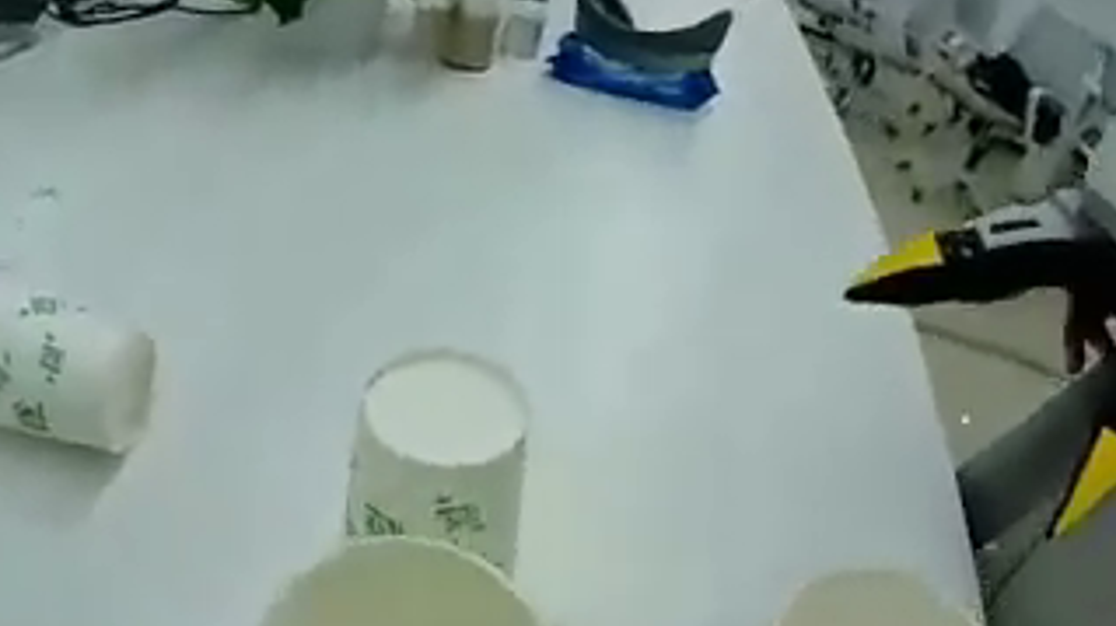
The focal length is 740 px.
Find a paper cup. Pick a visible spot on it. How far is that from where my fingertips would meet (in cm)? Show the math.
Where the fingertips would meet: pixel (544, 622), depth ~ 12.4 cm
Paper cup: pixel (439, 470), depth ~ 21.0 cm
Forward = object depth - fingertip depth = 21.0 - 12.4 = 8.6 cm
Right of the fingertips ~ -3.2 cm
Down from the fingertips ~ -1.2 cm
Total distance = sqrt(forward**2 + right**2 + down**2) = sqrt(8.6**2 + (-3.2)**2 + (-1.2)**2) = 9.3 cm
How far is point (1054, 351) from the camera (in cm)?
219.4
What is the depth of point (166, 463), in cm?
28.3
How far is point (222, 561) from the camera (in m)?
0.255
